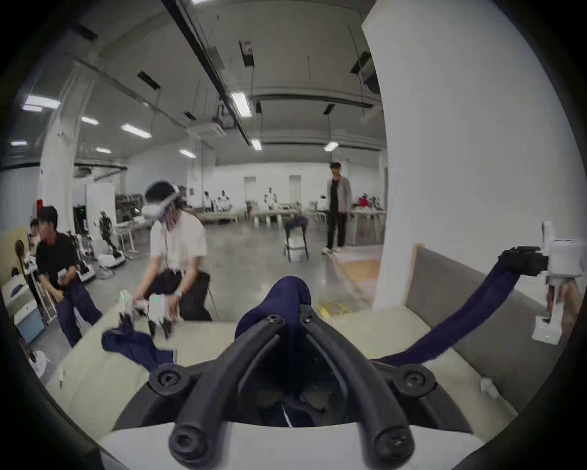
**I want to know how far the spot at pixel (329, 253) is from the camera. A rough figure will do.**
roughly 3.3 metres

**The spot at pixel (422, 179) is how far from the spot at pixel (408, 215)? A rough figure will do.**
roughly 0.3 metres

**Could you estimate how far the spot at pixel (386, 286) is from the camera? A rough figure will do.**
roughly 1.3 metres

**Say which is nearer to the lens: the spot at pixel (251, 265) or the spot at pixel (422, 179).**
the spot at pixel (422, 179)

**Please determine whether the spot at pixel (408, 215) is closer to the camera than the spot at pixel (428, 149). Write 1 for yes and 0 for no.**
0

